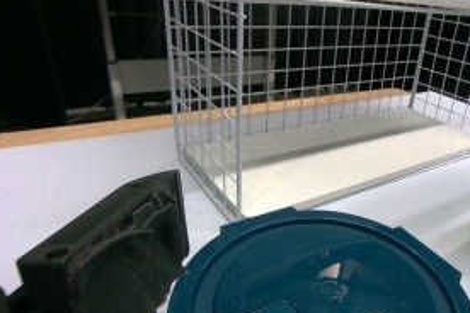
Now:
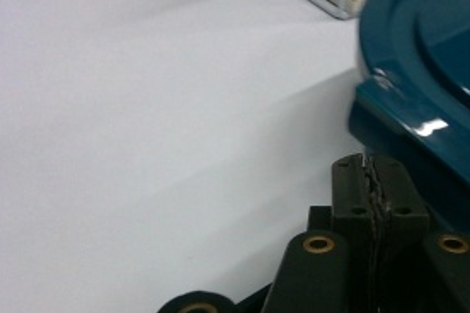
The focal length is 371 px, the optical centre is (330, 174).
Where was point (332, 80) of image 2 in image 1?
hidden
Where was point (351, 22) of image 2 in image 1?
hidden
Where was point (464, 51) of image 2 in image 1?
[239, 301]
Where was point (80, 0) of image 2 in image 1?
[42, 202]
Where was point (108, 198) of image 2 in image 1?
out of view
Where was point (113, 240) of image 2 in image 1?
out of view
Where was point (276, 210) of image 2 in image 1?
out of view
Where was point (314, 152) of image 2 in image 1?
out of view
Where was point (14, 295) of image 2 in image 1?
out of view
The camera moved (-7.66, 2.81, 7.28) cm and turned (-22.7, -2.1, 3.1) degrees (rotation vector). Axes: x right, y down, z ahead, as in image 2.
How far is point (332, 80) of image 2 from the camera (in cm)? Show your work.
Same point in image 1: hidden, so can't triangulate
Estimated depth ~ 21.3 cm
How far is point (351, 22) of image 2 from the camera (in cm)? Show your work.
Same point in image 1: hidden, so can't triangulate
Estimated depth ~ 25.1 cm
